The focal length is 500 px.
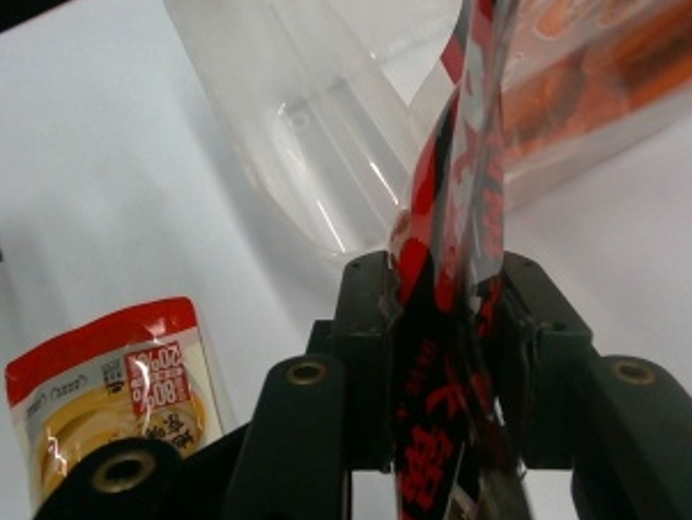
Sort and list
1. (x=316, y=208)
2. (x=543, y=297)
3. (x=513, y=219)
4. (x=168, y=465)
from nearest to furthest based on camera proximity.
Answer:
(x=168, y=465) < (x=543, y=297) < (x=513, y=219) < (x=316, y=208)

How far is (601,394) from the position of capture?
0.064 meters

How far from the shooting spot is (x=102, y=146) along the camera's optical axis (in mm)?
308

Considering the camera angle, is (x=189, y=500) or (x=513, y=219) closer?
(x=189, y=500)

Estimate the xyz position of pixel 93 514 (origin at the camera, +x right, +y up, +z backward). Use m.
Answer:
(-0.026, -0.027, -0.054)

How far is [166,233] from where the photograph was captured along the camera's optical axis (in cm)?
27.4

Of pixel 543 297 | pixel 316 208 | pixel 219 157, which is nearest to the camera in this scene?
pixel 543 297

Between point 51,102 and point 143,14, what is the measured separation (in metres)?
0.084

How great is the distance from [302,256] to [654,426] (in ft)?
0.672

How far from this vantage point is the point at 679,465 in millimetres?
50

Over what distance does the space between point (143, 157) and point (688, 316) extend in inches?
11.50

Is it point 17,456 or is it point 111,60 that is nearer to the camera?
point 17,456

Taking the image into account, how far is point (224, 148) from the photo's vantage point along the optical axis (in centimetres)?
29.0

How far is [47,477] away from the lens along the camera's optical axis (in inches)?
8.51

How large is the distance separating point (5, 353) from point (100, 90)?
166 millimetres

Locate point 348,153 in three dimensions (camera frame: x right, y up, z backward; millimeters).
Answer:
(2, 57, -271)

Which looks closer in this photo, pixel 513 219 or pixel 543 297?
pixel 543 297

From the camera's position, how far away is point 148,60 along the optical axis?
33.1 cm

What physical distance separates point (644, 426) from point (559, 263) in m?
0.178

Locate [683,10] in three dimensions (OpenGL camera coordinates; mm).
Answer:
(93, 69, -129)

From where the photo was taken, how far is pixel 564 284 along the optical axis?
0.714 feet

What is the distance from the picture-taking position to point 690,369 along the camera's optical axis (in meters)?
0.192
